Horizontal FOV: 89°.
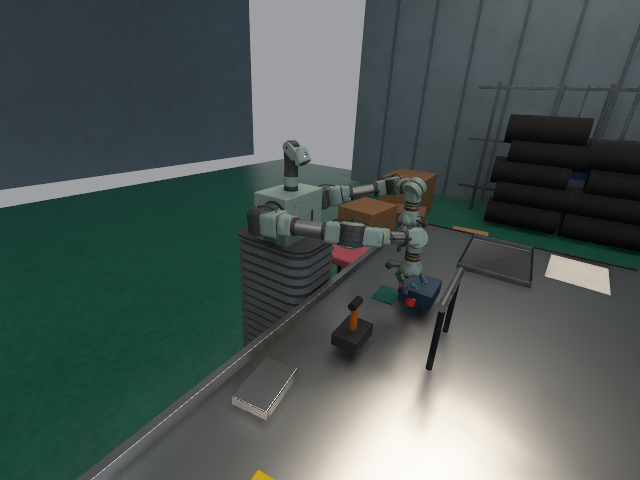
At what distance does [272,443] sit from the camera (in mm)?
833

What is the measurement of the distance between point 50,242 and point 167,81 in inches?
213.81

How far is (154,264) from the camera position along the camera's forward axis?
3.446 metres

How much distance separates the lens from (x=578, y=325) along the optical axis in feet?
4.476

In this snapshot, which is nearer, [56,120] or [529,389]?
[529,389]

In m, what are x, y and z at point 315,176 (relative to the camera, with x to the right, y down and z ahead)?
(-0.110, -1.558, 7.944)

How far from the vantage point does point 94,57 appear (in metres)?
6.359

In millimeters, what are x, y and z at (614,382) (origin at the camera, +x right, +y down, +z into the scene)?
(982, 475, 1080)

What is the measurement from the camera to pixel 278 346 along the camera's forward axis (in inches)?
45.82

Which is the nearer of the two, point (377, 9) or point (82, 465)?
point (82, 465)

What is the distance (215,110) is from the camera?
29.578ft

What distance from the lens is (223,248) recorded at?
3893 millimetres

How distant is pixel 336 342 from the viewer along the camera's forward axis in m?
1.129

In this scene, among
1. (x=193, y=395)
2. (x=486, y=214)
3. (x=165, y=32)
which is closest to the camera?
(x=193, y=395)

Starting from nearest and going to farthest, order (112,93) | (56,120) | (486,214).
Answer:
(486,214) < (56,120) < (112,93)

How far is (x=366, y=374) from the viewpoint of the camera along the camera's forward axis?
106.2 cm

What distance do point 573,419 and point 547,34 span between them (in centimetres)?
631.4

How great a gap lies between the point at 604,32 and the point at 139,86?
8560mm

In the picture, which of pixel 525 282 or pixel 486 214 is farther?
pixel 486 214

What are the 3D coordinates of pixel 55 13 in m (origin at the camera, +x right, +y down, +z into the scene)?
(-4.671, -4.000, 5.719)

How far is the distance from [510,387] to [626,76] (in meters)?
6.160

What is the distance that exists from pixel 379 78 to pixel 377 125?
3.008 ft

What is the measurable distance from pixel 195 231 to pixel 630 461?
14.257 feet
